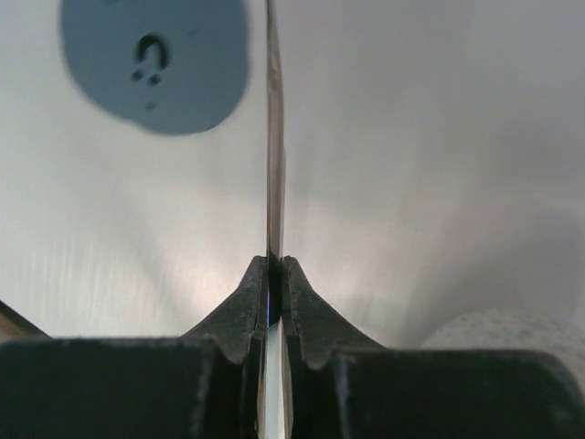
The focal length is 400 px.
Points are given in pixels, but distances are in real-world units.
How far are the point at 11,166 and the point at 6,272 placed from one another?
0.056m

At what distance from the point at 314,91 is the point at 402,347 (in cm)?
14.1

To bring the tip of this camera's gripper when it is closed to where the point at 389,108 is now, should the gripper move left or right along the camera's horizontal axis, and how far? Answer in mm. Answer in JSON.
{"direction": "right", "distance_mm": 50}

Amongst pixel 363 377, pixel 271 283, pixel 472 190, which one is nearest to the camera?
pixel 363 377

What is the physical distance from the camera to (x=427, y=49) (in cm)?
17.4

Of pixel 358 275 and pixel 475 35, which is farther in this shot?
pixel 358 275

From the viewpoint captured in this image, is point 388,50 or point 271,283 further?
point 388,50

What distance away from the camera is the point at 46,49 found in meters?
0.170

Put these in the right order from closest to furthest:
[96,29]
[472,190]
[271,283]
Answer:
[271,283], [96,29], [472,190]

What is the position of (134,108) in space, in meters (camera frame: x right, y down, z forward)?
(-0.072, -0.051, 0.177)

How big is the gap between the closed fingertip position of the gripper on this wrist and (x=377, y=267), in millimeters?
72

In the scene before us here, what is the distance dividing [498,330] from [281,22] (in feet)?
0.570

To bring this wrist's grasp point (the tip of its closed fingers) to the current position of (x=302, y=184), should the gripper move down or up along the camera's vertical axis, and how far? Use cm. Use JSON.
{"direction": "up", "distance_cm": 3.4}

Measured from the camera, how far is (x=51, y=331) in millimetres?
208

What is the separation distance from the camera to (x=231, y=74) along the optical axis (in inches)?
6.85

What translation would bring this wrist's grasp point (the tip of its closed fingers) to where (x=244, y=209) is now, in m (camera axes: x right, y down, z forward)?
(-0.017, -0.022, 0.042)

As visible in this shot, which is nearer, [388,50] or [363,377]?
[363,377]

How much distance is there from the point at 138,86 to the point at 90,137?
0.111ft

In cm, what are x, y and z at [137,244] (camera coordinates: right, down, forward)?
(-7.8, 1.3, 19.5)

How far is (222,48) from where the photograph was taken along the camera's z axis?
171 millimetres

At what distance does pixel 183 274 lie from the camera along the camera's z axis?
20.0cm

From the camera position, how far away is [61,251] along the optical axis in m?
0.196

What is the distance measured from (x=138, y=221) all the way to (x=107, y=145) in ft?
0.127

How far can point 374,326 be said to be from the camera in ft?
0.691

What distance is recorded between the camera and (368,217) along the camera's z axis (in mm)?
194

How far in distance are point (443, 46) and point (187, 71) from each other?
11.3 centimetres

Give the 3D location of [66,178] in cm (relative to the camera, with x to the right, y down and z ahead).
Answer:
(-10.9, -2.0, 18.5)
